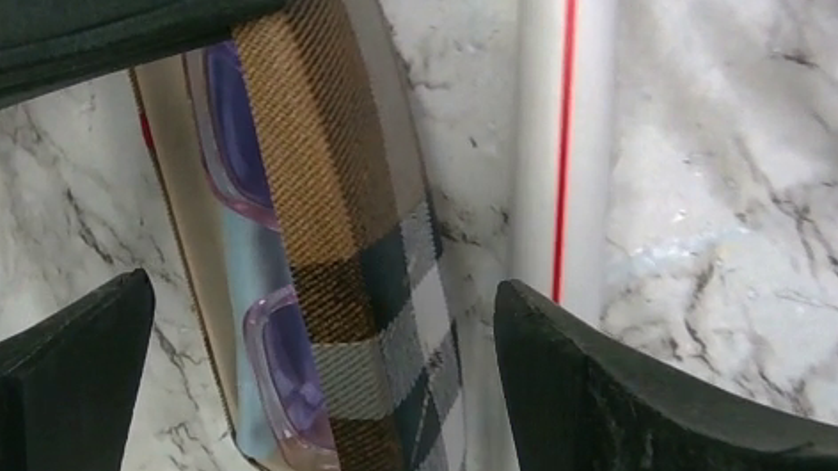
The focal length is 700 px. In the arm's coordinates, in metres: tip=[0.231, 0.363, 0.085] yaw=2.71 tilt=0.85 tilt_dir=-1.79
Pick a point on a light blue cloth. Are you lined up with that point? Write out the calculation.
Light blue cloth: at (256, 260)
Where the gripper would land if it went straight down: (319, 295)
Gap right in the image: about -0.026 m
Gap up in the image: about 0.004 m
Image right, in the arm's axes = (cos(yaw), sin(yaw)) = (cos(2.71), sin(2.71)) = (-0.908, 0.418)
Image up, in the arm's axes = (-sin(yaw), cos(yaw)) = (-0.418, -0.908)
Move = gap right * image right + gap up * image up = -0.026 * (-0.908, 0.418) + 0.004 * (-0.418, -0.908) = (0.022, -0.014) m
Goal = tip + move = (0.231, 0.363) + (0.022, -0.014) = (0.253, 0.349) m
Distance to move = sqrt(0.022^2 + (-0.014)^2) = 0.026 m
Lined up (within 0.02 m)? 0.026 >= 0.02, so no
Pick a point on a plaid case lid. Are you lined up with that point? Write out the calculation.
Plaid case lid: at (350, 194)
Where the gripper would land if it went straight down: (319, 295)
Gap right in the image: about 0.013 m
Gap up in the image: about 0.022 m
Image right, in the arm's axes = (cos(yaw), sin(yaw)) = (cos(2.71), sin(2.71)) = (-0.908, 0.418)
Image up, in the arm's axes = (-sin(yaw), cos(yaw)) = (-0.418, -0.908)
Move = gap right * image right + gap up * image up = 0.013 * (-0.908, 0.418) + 0.022 * (-0.418, -0.908) = (-0.021, -0.015) m
Goal = tip + move = (0.231, 0.363) + (-0.021, -0.015) = (0.210, 0.348) m
Distance to move = sqrt((-0.021)^2 + (-0.015)^2) = 0.026 m
Lined up (within 0.02 m)? 0.026 >= 0.02, so no
